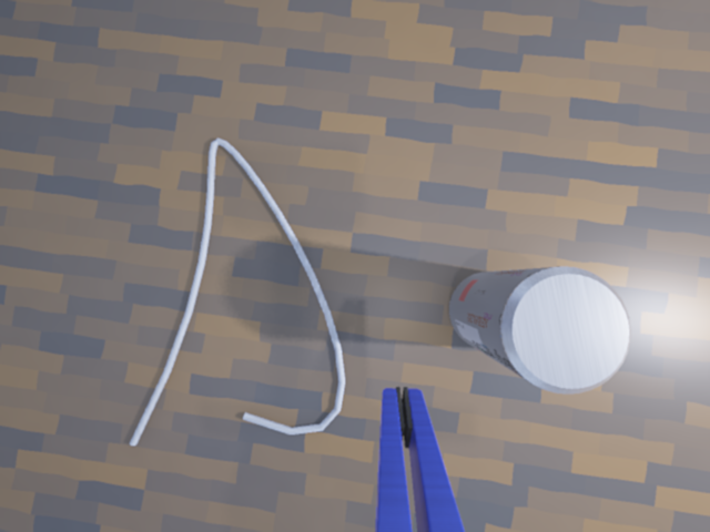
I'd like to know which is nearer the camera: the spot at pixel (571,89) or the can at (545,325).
can at (545,325)
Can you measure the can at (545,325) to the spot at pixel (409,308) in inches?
5.2
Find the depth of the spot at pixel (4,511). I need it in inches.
11.9
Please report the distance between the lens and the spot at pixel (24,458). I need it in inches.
12.0
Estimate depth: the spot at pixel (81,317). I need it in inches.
12.1
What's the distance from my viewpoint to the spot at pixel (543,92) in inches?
11.8
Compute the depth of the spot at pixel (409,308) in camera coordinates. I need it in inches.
11.7
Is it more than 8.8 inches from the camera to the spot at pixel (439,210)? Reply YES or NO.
YES
